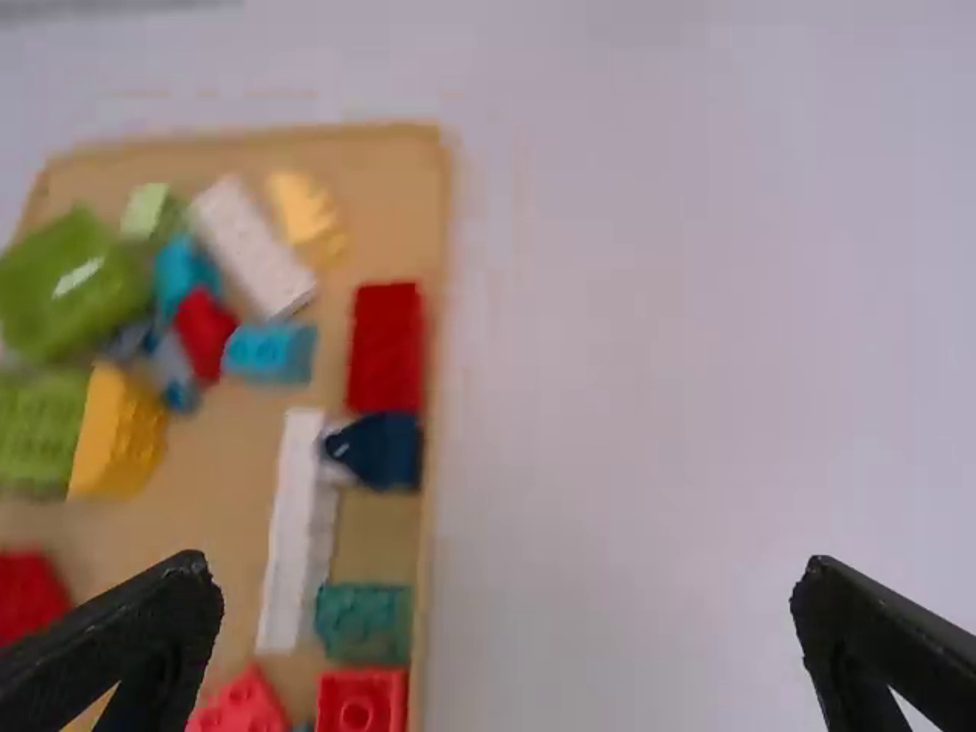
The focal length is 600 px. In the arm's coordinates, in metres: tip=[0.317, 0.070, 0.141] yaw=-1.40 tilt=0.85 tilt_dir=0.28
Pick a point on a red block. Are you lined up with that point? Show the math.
Red block: at (363, 700)
Going straight down, the gripper lands at: (555, 605)
Offset right in the picture ≈ -0.072 m
Offset up in the picture ≈ -0.034 m
Picture right, in the arm's axes = (cos(yaw), sin(yaw)) = (cos(-1.40), sin(-1.40)) = (0.170, -0.985)
Picture up, in the arm's axes = (-sin(yaw), cos(yaw)) = (0.985, 0.170)
Move = offset right * picture right + offset up * picture up = -0.072 * (0.170, -0.985) + (-0.034) * (0.985, 0.170) = (-0.046, 0.065) m
Goal = tip + move = (0.317, 0.070) + (-0.046, 0.065) = (0.271, 0.135) m
Distance to move = sqrt((-0.046)^2 + 0.065^2) = 0.080 m
Lined up (within 0.02 m)? 0.080 >= 0.02, so no
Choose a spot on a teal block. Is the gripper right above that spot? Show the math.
Teal block: at (363, 621)
Going straight down, the gripper lands at: (555, 605)
Offset right in the picture ≈ -0.075 m
Offset up in the picture ≈ -0.006 m
Picture right, in the arm's axes = (cos(yaw), sin(yaw)) = (cos(-1.40), sin(-1.40)) = (0.170, -0.985)
Picture up, in the arm's axes = (-sin(yaw), cos(yaw)) = (0.985, 0.170)
Move = offset right * picture right + offset up * picture up = -0.075 * (0.170, -0.985) + (-0.006) * (0.985, 0.170) = (-0.019, 0.073) m
Goal = tip + move = (0.317, 0.070) + (-0.019, 0.073) = (0.298, 0.143) m
Distance to move = sqrt((-0.019)^2 + 0.073^2) = 0.075 m
Lined up (within 0.02 m)? 0.075 >= 0.02, so no
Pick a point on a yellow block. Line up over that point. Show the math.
Yellow block: at (119, 449)
Going straight down, the gripper lands at: (555, 605)
Offset right in the picture ≈ -0.196 m
Offset up in the picture ≈ 0.066 m
Picture right, in the arm's axes = (cos(yaw), sin(yaw)) = (cos(-1.40), sin(-1.40)) = (0.170, -0.985)
Picture up, in the arm's axes = (-sin(yaw), cos(yaw)) = (0.985, 0.170)
Move = offset right * picture right + offset up * picture up = -0.196 * (0.170, -0.985) + 0.066 * (0.985, 0.170) = (0.032, 0.204) m
Goal = tip + move = (0.317, 0.070) + (0.032, 0.204) = (0.349, 0.274) m
Distance to move = sqrt(0.032^2 + 0.204^2) = 0.206 m
Already lined up (within 0.02 m)? 0.206 >= 0.02, so no
